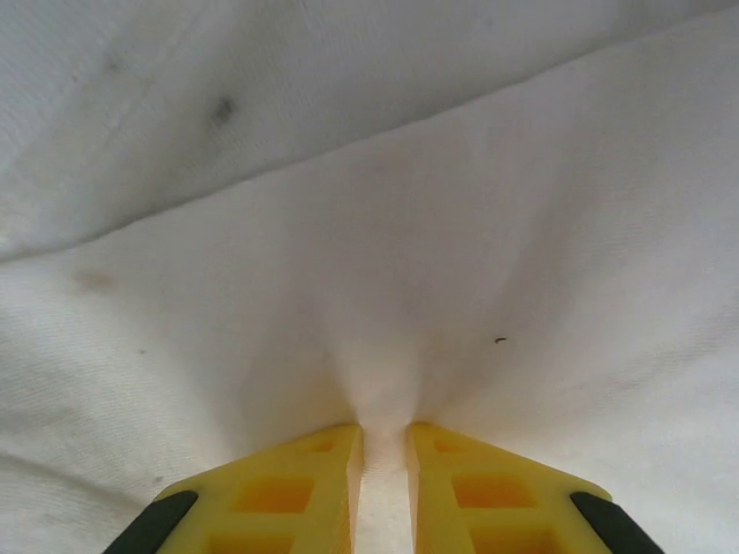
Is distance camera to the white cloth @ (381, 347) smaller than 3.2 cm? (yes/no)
no
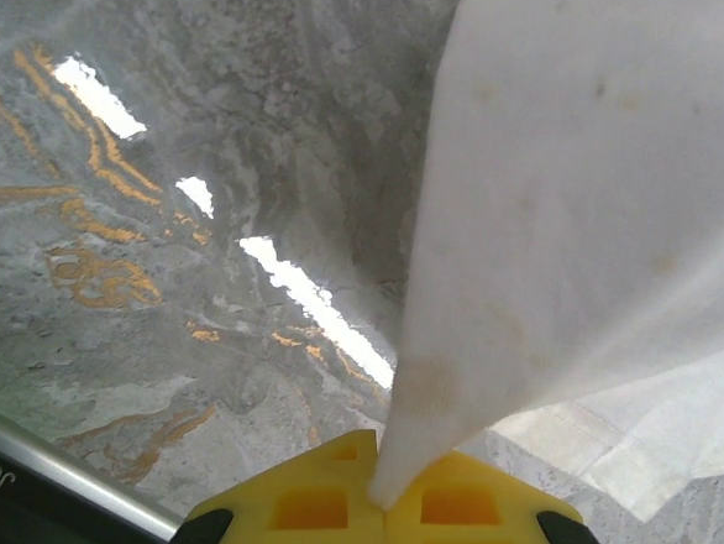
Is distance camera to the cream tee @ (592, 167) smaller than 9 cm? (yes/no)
no
